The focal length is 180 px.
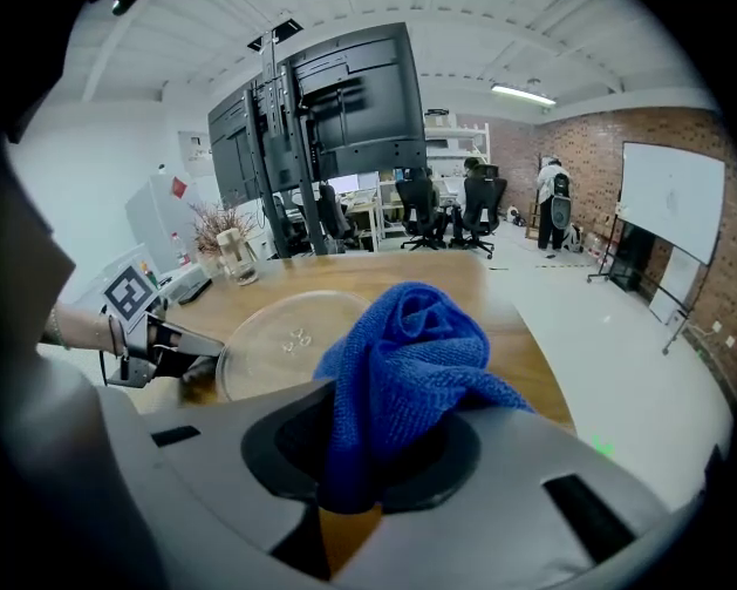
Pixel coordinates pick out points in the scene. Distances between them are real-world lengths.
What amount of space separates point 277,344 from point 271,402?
0.206 meters

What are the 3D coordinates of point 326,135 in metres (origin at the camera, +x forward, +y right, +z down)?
(0.560, -0.170, -0.644)

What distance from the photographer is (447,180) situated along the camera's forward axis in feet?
7.746

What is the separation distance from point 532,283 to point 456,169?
7.948ft

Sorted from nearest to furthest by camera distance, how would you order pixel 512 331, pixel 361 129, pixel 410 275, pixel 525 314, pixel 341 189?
pixel 512 331 → pixel 410 275 → pixel 361 129 → pixel 525 314 → pixel 341 189

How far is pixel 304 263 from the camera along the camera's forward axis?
53.2 cm

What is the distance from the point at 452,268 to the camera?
15.03 inches

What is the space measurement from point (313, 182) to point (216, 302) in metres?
0.555

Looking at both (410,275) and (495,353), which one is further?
(410,275)

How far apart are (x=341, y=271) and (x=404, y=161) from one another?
0.490 m

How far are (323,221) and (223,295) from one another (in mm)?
1616

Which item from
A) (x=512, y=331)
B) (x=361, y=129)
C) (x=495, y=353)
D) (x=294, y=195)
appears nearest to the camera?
(x=495, y=353)

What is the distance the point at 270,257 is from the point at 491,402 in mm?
3407

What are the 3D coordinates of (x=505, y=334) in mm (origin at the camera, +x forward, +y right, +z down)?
(203, 186, 55)

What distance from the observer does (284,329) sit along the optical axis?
0.270 m

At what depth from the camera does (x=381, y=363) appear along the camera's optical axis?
3.22 inches

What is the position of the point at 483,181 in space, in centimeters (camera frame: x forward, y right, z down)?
(152.0, 124.2, -122.4)

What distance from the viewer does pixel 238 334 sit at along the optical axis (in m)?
0.269

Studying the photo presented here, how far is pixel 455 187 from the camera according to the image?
2357mm

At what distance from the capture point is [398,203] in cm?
274.2

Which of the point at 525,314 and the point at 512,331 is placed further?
the point at 525,314

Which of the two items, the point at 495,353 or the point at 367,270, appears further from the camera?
the point at 367,270

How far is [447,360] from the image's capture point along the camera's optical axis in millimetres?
87
